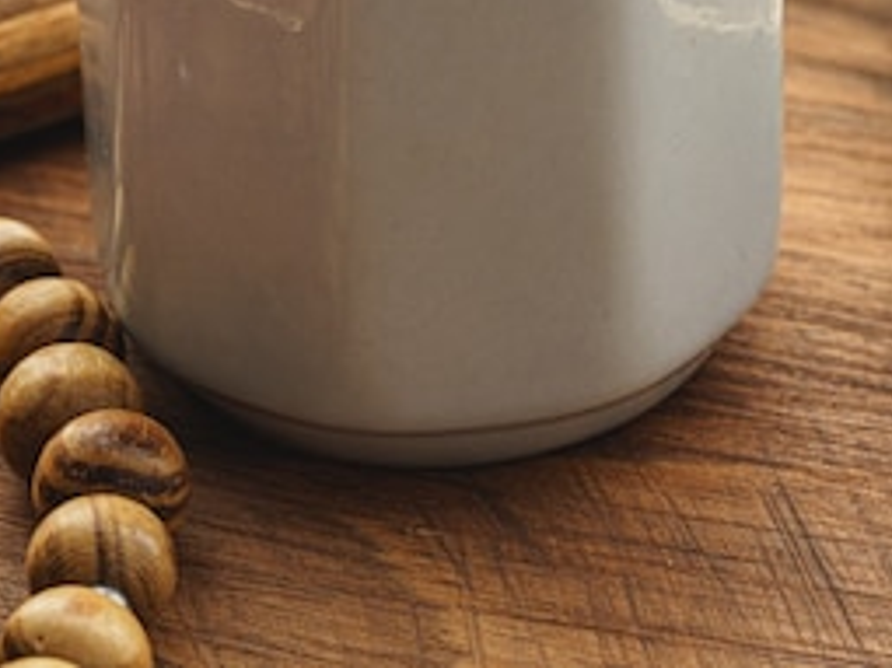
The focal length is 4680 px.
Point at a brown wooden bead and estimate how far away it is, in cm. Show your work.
Pixel: (113, 463)
Opposite edges: (40, 459), (183, 466)
Size in the image = √((183 - 40)² + (466 - 459)²) = 143 px
Actual size ≈ 1.1 cm
Depth = focal length · actual size / size in the image = 4680 · 1.1 / 143 = 36.0 cm
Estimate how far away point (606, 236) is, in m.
0.353
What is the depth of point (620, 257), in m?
0.355
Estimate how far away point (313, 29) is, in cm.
34.1
